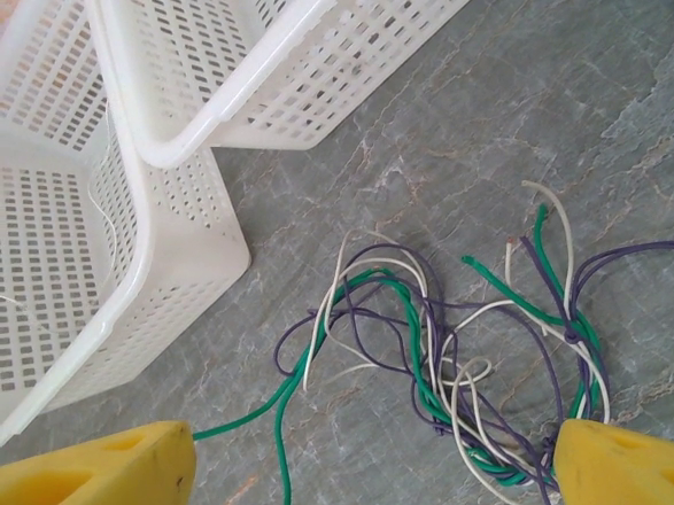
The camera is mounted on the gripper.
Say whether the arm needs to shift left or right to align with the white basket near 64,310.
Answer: left
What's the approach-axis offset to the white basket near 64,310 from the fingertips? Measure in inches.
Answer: 11.2 inches
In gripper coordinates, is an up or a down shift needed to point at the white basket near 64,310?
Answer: down
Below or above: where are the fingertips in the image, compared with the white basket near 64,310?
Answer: below
